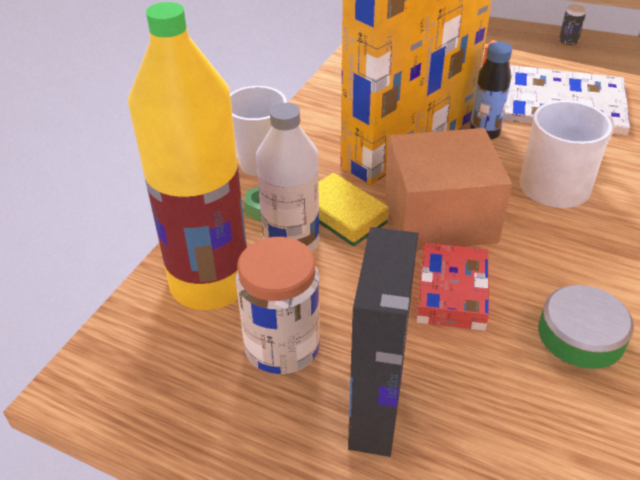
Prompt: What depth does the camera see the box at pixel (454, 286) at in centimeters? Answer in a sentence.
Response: It's about 74.0 cm away.

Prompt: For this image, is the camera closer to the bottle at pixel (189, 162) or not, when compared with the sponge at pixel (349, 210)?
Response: yes

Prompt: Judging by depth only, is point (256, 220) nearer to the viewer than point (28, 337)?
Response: yes

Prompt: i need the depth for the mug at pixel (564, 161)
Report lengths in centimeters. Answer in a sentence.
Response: It's about 82.2 cm away.

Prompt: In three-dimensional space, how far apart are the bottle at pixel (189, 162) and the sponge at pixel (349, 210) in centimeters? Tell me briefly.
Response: Just about 25.4 cm.

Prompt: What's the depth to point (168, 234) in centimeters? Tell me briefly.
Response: Close to 69.0 cm.

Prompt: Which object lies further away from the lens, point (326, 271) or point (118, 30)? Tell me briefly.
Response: Point (118, 30), I'd say.

